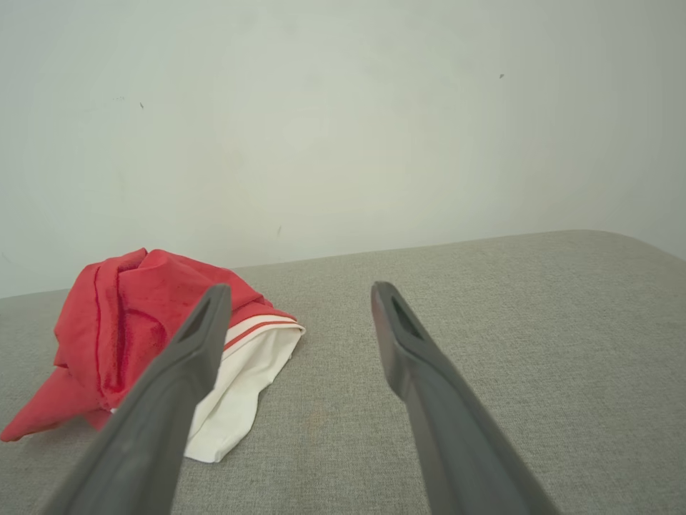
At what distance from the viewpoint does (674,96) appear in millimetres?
580

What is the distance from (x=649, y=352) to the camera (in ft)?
0.86

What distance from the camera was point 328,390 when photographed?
0.818 ft

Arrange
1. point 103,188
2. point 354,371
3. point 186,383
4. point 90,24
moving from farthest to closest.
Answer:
point 103,188 > point 90,24 > point 354,371 > point 186,383

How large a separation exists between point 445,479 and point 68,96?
30.05 inches

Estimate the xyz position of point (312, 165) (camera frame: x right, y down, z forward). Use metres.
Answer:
(-0.051, -0.158, 0.611)

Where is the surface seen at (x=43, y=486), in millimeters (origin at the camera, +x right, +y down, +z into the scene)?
(-197, 150, 196)

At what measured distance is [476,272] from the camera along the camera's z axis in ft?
1.30

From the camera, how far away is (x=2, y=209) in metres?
0.63

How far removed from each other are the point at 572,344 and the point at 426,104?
17.18 inches

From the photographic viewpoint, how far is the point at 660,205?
0.64 meters

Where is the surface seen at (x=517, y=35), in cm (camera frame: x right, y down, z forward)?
(25.7, -32.7, 54.9)

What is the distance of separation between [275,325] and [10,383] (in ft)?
0.88

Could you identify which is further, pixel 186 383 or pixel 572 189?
pixel 572 189

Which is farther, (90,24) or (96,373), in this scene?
(90,24)

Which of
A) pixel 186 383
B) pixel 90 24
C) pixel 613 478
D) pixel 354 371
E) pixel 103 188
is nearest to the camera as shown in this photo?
pixel 186 383

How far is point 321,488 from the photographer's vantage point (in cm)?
18.8

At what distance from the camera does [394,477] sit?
19.0 cm

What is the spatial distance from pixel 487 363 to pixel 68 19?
75.2cm

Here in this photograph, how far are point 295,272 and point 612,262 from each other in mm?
360

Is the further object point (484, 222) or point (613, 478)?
point (484, 222)

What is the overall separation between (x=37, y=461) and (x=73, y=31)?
0.63 m

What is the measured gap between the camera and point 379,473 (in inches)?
7.59
